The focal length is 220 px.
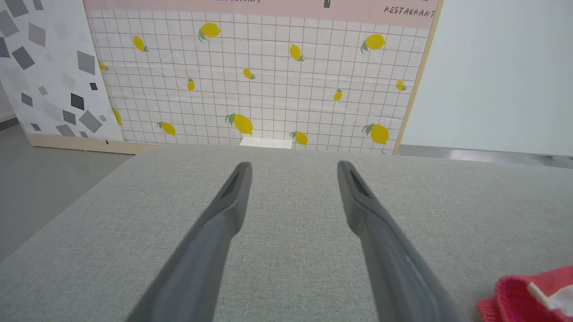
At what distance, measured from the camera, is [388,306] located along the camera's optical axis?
5.8 cm

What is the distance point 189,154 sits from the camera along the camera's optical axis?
411 mm

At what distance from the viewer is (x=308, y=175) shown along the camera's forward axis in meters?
0.350

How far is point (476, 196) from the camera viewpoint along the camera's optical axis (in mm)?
322

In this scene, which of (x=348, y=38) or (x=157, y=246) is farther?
(x=348, y=38)

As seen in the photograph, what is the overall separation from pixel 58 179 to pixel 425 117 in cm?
164.4

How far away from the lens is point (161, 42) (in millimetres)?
789

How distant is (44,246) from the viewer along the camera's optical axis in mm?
231

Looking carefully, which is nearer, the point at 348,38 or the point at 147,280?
the point at 147,280

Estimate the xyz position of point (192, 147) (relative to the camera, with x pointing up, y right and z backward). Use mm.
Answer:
(10, -187, -439)

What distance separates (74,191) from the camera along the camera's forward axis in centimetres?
80.6

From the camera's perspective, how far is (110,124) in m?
0.961

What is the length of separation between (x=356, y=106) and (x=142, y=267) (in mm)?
839

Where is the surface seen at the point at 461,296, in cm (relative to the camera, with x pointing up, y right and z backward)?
(-13.3, 16.2, -19.2)

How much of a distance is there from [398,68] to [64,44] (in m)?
1.268

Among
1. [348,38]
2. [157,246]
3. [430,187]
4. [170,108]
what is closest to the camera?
[157,246]

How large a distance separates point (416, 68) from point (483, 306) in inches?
32.13

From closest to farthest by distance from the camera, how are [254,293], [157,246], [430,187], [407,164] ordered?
[254,293], [157,246], [430,187], [407,164]

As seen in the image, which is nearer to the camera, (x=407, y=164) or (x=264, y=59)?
(x=407, y=164)

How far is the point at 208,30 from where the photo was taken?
2.510ft

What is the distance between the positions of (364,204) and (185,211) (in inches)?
9.99

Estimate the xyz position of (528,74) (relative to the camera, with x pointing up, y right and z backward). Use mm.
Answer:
(350, 1079, -913)

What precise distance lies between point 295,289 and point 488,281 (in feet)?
0.627
